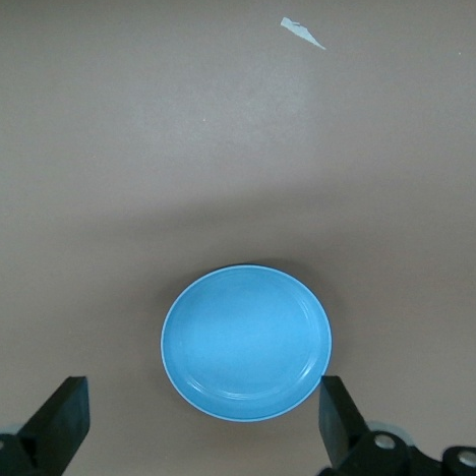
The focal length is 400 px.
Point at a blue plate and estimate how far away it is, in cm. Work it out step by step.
Position in the image: (245, 336)
Opposite edges: (162, 343), (331, 343)
Span in the image = 331 − 162 = 169 px
Actual span ≈ 19.8 cm
Distance = focal length × actual span / span in the image = 400 × 19.8 / 169 = 46.9 cm
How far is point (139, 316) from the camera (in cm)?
47.9
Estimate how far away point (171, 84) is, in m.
0.428
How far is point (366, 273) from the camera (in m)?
0.470
